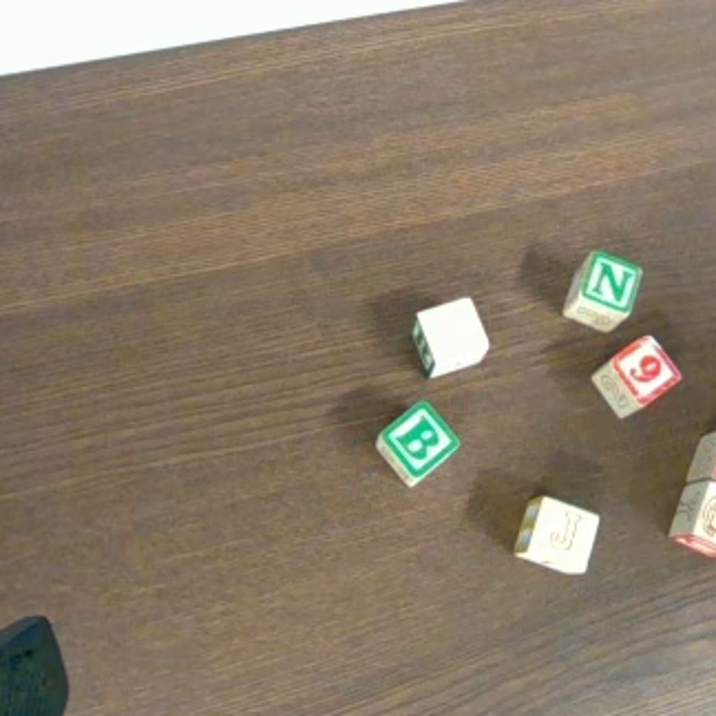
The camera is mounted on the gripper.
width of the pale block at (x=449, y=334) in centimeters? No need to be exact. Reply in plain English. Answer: My estimate is 3 cm.
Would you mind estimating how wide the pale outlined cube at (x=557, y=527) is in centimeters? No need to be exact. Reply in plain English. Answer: Around 4 cm across.
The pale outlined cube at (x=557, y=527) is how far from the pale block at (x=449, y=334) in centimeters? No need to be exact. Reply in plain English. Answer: Around 11 cm, point to point.
